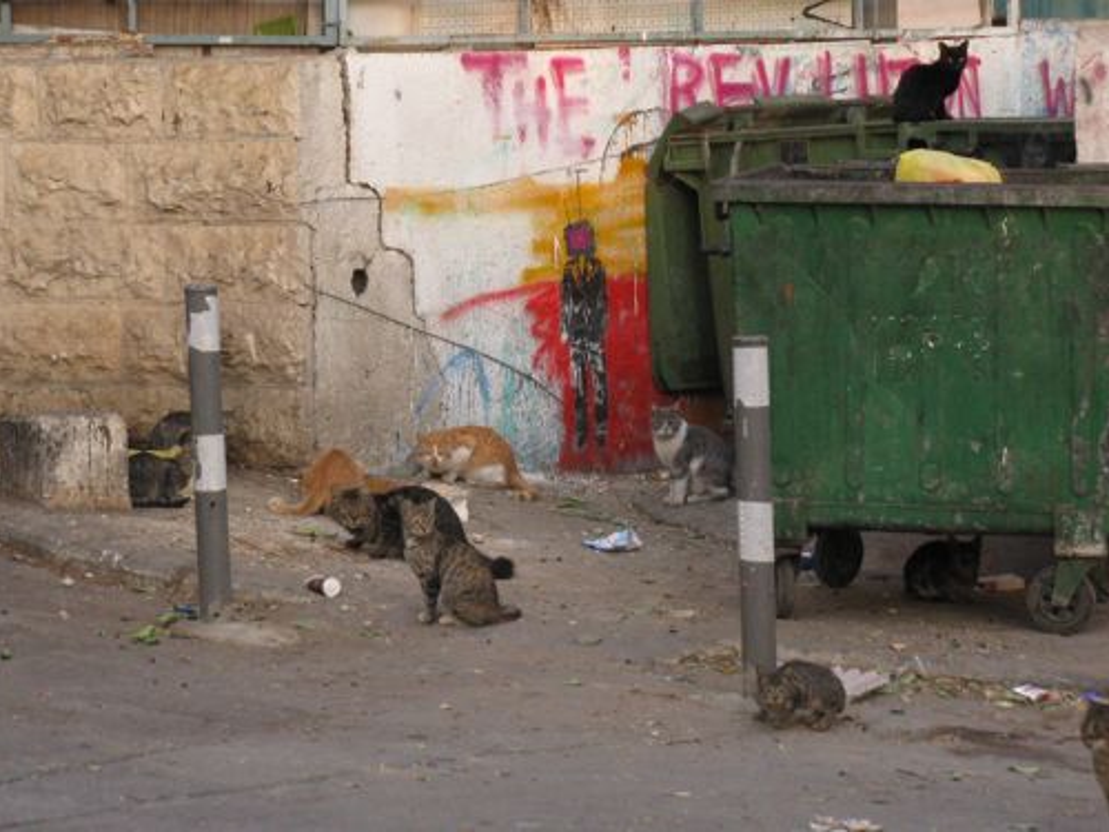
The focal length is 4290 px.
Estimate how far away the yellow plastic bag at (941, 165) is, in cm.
1504.5
